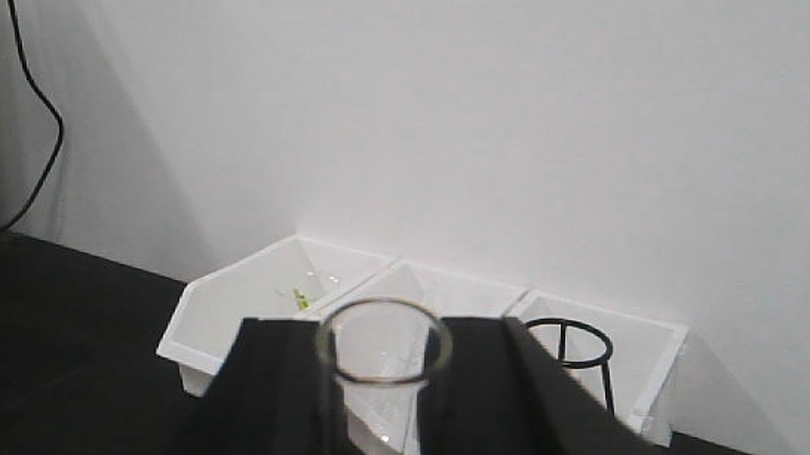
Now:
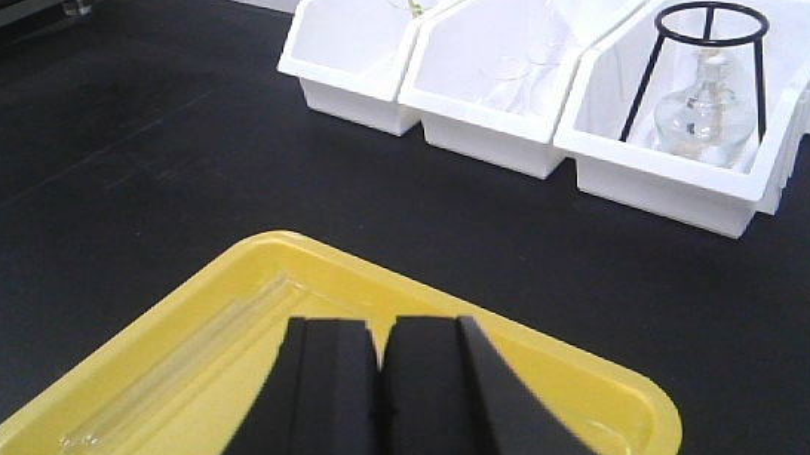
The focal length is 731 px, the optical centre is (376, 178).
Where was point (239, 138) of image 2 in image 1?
[105, 427]
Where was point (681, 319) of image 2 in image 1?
out of view
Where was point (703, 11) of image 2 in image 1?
[558, 328]
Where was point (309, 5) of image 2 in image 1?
[196, 289]
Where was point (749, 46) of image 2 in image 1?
[598, 369]
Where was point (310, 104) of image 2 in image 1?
[189, 391]
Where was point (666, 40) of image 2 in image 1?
hidden
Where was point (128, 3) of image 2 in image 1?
[8, 260]
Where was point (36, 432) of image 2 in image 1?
out of view
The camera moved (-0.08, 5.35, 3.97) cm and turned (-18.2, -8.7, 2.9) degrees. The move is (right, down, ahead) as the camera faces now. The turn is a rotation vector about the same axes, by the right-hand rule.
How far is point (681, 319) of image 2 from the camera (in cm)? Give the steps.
Match in image 1: out of view, so can't triangulate
Depth ≈ 49.8 cm
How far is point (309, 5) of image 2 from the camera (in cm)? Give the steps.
Match in image 1: (196, 289)
Lens distortion: small
With the camera's turn undone = (196, 289) rotated by (18.2, 8.7, -2.9) degrees = (311, 61)
Parallax in y = 61 − 5 = 56 px
Pixels from centre = 61 − 178 = -117 px
Depth = (focal length × move down − pixels from centre × move ahead) / parallax = (731 × 5.35 − (-117) × 3.97) / 56 = (3910.85 − (-464.49)) / 56 = 4375.34 / 56 = 78.1 cm
